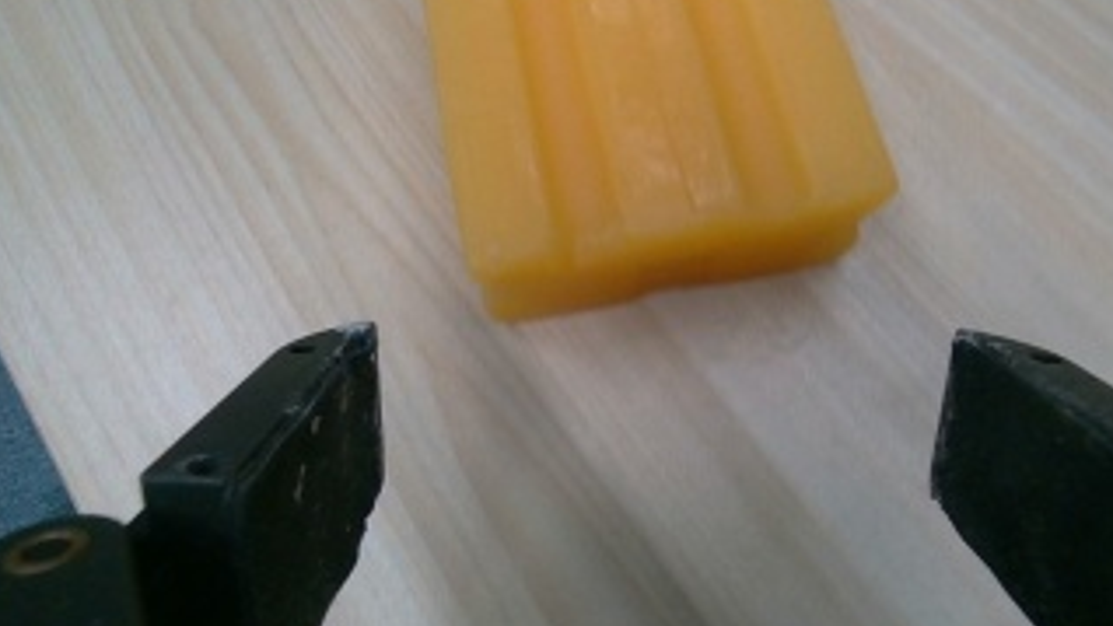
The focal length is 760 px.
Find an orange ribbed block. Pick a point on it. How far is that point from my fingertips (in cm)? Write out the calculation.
Where the fingertips would meet: pixel (643, 355), depth ~ 11.2 cm
Orange ribbed block: pixel (663, 145), depth ~ 12.7 cm
Ahead = object depth - fingertip depth = 12.7 - 11.2 = 1.5 cm
Right of the fingertips ~ 0.5 cm
Down from the fingertips ~ -3.4 cm
Total distance = sqrt(ahead**2 + right**2 + down**2) = sqrt(1.5**2 + 0.5**2 + (-3.4)**2) = 3.7 cm
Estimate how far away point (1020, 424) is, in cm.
7.9
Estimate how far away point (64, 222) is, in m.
0.159
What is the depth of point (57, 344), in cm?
15.0
